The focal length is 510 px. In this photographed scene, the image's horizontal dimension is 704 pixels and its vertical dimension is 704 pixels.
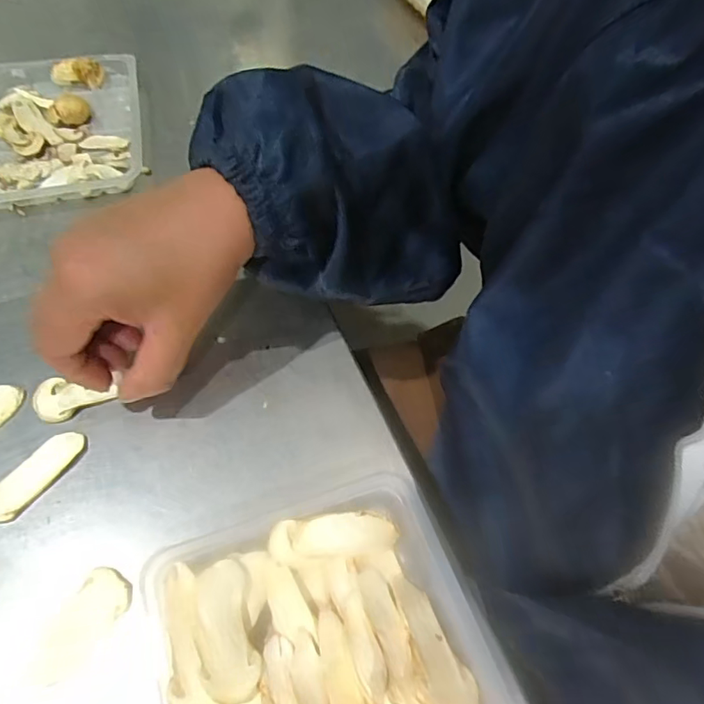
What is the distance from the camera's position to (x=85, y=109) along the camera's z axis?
1.458 ft

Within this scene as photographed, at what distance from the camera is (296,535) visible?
255mm

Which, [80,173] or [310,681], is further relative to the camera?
[80,173]

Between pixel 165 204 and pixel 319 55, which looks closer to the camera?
pixel 165 204

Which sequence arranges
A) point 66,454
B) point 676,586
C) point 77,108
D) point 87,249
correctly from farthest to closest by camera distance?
point 77,108 > point 66,454 > point 87,249 > point 676,586

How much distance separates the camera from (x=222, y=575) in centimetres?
24.3

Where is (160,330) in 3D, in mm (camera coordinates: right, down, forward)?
(-100, -11, 263)

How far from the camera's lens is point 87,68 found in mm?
467

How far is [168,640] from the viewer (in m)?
0.224

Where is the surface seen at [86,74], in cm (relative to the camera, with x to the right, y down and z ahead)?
(-24.2, -25.1, 46.9)

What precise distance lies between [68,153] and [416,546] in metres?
0.408

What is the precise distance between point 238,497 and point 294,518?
45 mm

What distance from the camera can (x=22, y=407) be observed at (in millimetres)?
305

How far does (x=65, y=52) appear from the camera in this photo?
554 millimetres

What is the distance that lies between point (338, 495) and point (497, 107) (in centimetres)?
20.9

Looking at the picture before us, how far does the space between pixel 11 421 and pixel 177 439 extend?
0.333ft

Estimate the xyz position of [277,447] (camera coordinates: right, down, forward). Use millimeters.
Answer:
(-46, 59, 308)

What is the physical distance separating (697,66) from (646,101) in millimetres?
15

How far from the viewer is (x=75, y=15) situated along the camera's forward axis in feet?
1.767

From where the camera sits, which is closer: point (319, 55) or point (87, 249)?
point (87, 249)

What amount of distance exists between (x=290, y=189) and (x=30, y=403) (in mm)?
208

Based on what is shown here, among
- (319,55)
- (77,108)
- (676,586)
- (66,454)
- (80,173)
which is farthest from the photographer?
(319,55)

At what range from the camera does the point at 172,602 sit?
0.233 meters
